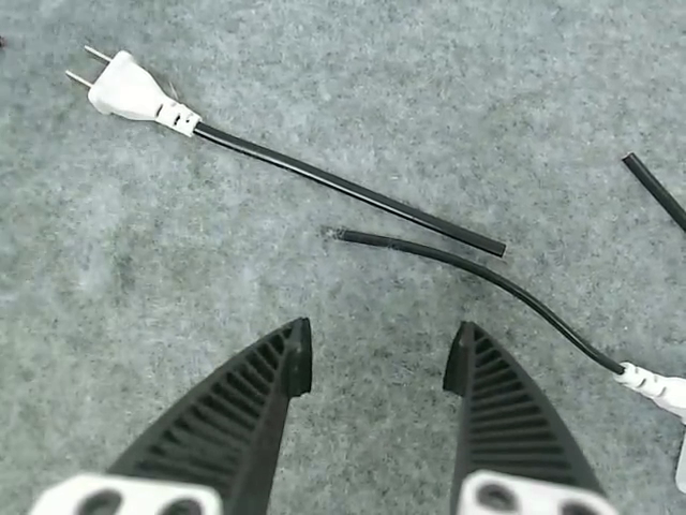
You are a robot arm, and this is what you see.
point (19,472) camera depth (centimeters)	15.8
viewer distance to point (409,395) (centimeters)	17.5
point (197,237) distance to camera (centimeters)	18.5
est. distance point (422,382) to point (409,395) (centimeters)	0.7
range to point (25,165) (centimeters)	18.7
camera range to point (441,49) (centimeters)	21.8
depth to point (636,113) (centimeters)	21.8
